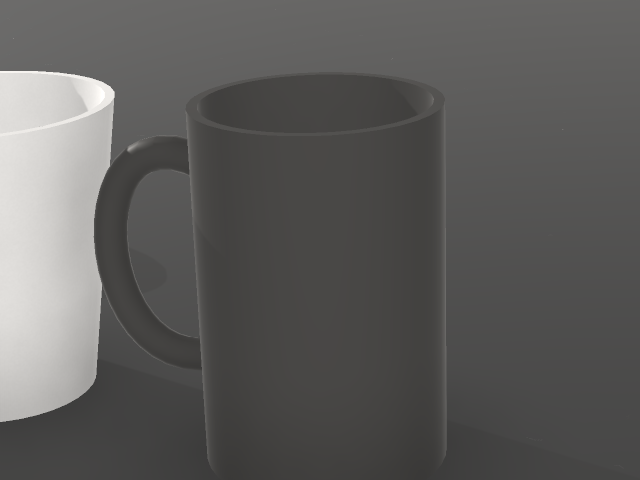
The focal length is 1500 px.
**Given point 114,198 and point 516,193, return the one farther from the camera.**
Point 516,193.

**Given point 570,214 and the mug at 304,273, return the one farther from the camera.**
Point 570,214.

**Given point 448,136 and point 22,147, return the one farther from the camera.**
Point 448,136.

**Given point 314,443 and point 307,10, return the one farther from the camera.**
Point 307,10.

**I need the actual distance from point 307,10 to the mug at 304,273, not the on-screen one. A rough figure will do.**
28 inches.

